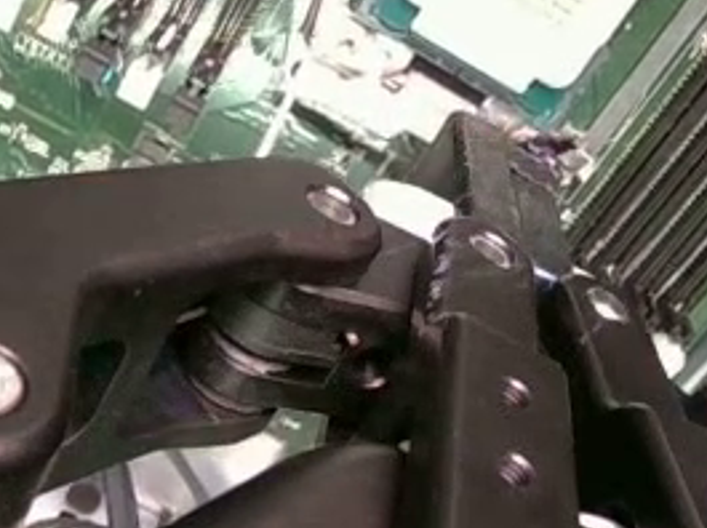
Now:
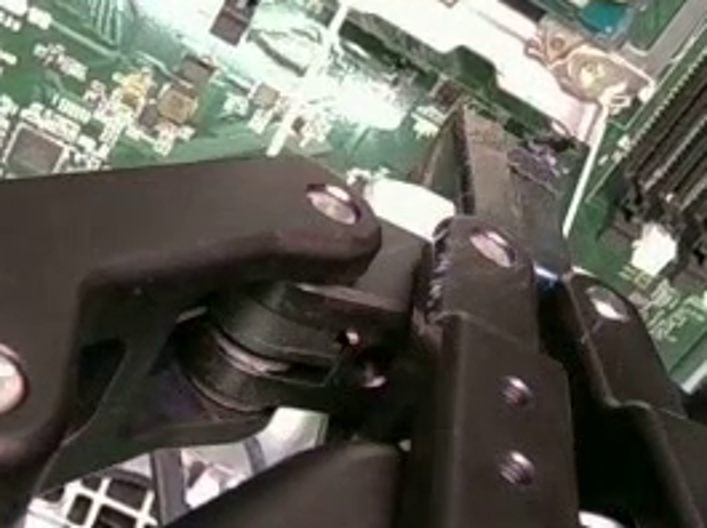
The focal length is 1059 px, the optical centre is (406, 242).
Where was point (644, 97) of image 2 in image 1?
[584, 175]
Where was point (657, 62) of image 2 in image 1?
[596, 142]
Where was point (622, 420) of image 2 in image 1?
on the gripper
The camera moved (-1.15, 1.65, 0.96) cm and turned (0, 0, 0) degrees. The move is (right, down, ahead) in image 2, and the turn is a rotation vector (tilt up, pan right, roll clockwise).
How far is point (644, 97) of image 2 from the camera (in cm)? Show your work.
Match in image 1: (584, 175)
Lens distortion: small
Corrected for the turn = (584, 175) rotated by (0, 0, 0) degrees = (584, 175)
Shift in y = 175 - 97 = 78 px
Pixels from centre = 175 - 242 = -67 px
Depth = (focal length * move down - pixels from centre * move ahead) / shift = (1059 * 1.65 - (-67) * 0.96) / 78 = (1747.35 - (-64.32)) / 78 = 1811.67 / 78 = 23.2 cm
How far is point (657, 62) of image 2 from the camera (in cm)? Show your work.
Match in image 1: (596, 142)
Lens distortion: small
Corrected for the turn = (596, 142) rotated by (0, 0, 0) degrees = (596, 142)
Shift in y = 142 - 62 = 80 px
Pixels from centre = 142 - 242 = -100 px
Depth = (focal length * move down - pixels from centre * move ahead) / shift = (1059 * 1.65 - (-100) * 0.96) / 80 = (1747.35 - (-96)) / 80 = 1843.35 / 80 = 23.0 cm
